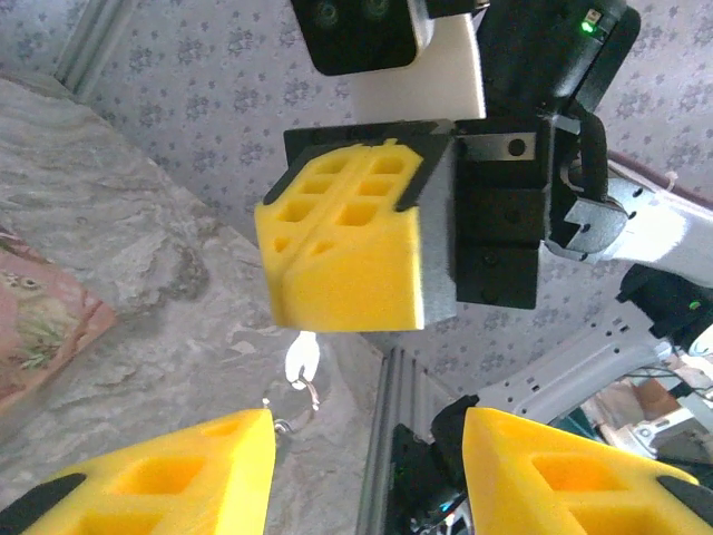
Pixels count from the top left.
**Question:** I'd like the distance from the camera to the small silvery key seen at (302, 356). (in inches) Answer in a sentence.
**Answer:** From where the picture was taken, the small silvery key seen at (302, 356) is about 22.9 inches away.

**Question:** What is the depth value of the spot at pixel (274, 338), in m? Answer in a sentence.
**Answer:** Relative to the camera, the spot at pixel (274, 338) sits at a depth of 0.585 metres.

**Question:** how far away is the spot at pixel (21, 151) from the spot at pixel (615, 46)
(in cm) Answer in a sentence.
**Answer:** The spot at pixel (615, 46) and the spot at pixel (21, 151) sit about 60.2 centimetres from each other.

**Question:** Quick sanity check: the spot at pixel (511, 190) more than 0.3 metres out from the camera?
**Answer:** No.

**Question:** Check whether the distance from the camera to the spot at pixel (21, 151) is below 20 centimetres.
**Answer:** No.

